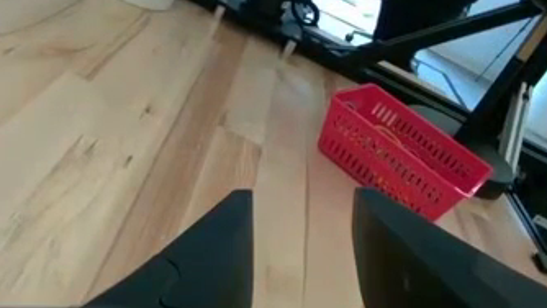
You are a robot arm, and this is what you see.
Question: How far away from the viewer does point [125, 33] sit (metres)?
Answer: 0.535 m

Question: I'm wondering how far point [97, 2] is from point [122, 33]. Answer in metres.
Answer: 0.070 m

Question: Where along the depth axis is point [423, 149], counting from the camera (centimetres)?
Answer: 56.4 cm

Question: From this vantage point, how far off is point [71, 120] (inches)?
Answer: 14.9 in

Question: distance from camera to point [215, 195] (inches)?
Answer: 15.2 in

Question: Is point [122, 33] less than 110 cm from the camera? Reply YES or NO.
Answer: YES

